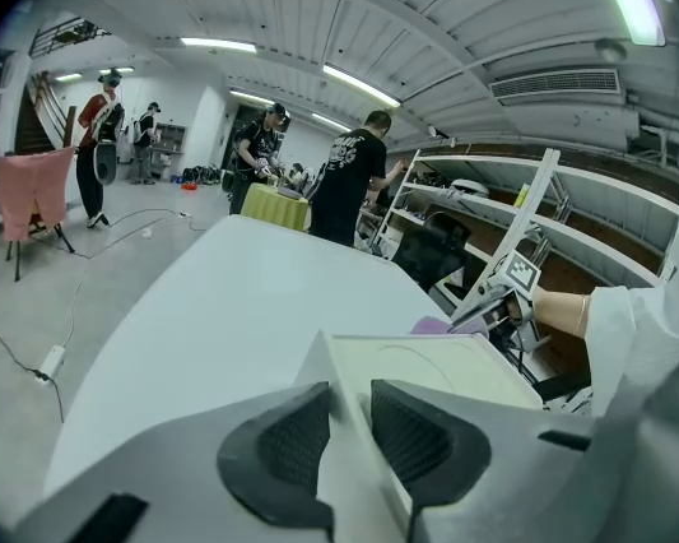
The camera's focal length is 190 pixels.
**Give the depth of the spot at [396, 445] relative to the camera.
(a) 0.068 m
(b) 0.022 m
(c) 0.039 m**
a

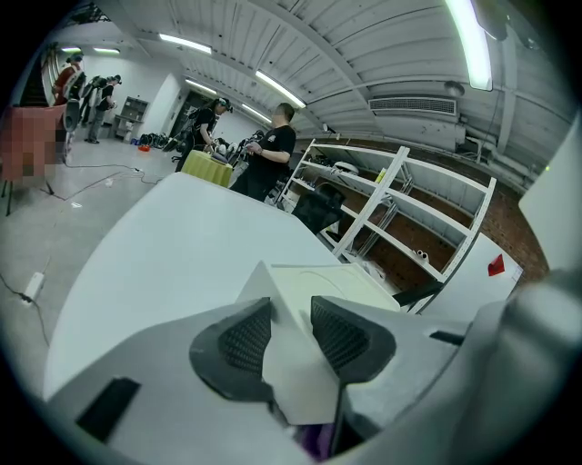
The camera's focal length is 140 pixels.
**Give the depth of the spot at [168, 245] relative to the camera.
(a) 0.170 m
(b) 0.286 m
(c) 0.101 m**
a

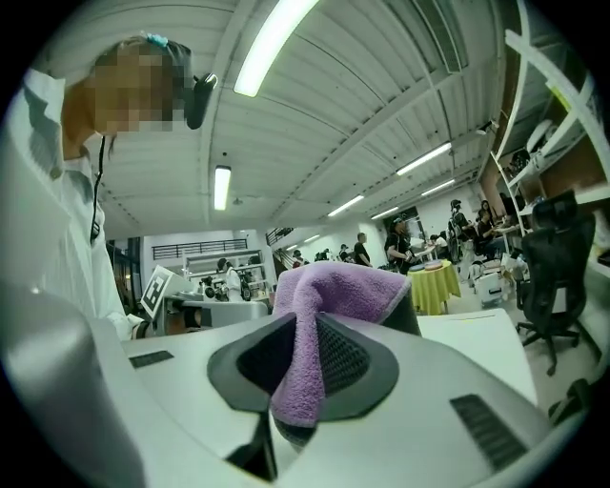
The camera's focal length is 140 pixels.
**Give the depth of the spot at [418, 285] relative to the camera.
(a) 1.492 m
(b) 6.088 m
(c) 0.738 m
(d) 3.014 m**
a

